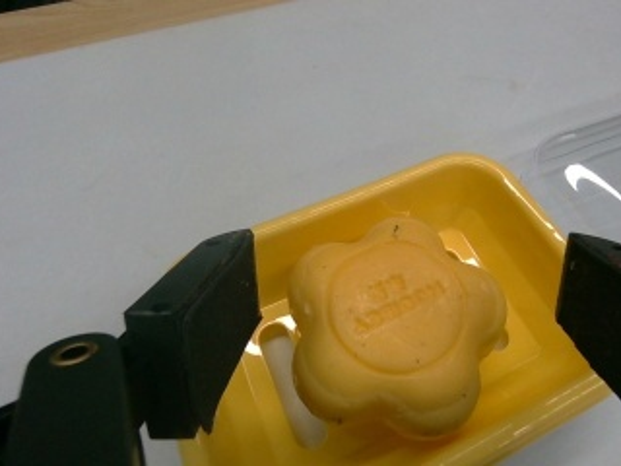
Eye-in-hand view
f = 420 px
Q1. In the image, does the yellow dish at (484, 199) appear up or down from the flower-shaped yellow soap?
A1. Up

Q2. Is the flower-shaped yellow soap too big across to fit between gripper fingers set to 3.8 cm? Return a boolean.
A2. True

